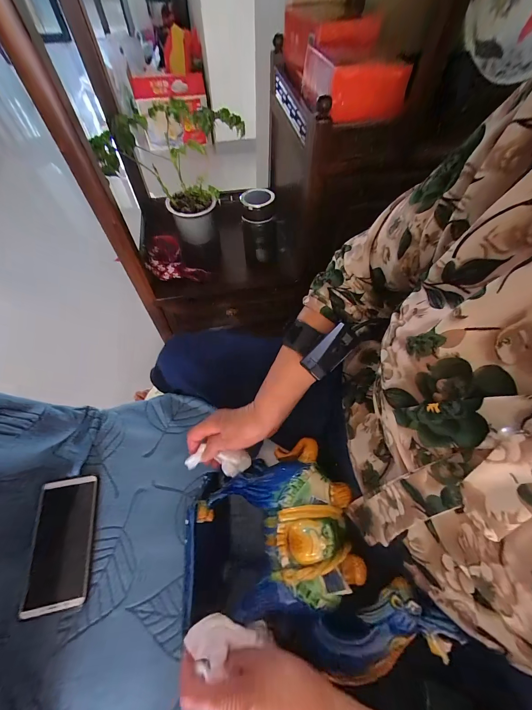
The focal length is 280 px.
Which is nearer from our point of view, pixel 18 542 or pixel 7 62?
pixel 7 62

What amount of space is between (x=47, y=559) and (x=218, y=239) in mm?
684

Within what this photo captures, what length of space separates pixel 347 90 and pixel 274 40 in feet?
0.856

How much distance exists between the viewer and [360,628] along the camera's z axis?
0.852ft

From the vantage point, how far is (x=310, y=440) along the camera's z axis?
1.146ft

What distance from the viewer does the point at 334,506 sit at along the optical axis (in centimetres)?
29.6

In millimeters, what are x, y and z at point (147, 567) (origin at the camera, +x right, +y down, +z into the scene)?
(-158, 284, 373)

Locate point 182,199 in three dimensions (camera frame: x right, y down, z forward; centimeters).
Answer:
(-18.4, -34.3, 61.8)

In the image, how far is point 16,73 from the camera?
0.996 ft

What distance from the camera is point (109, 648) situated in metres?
0.335

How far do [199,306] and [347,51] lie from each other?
0.546 m

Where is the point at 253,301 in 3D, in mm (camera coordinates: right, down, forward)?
(-32, -137, 717)

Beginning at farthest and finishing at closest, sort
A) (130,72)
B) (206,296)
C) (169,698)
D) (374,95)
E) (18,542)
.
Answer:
1. (130,72)
2. (206,296)
3. (374,95)
4. (18,542)
5. (169,698)

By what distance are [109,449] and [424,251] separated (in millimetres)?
503

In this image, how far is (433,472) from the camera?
198 millimetres

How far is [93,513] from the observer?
405 mm

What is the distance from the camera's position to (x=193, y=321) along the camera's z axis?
27.88 inches

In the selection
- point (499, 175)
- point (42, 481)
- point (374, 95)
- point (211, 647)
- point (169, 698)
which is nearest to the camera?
point (499, 175)

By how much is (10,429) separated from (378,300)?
473 millimetres

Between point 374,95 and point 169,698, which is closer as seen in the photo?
point 169,698

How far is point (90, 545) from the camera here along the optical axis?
0.386 meters

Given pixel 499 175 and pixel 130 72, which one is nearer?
pixel 499 175

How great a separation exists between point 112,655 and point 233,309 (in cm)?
61.6
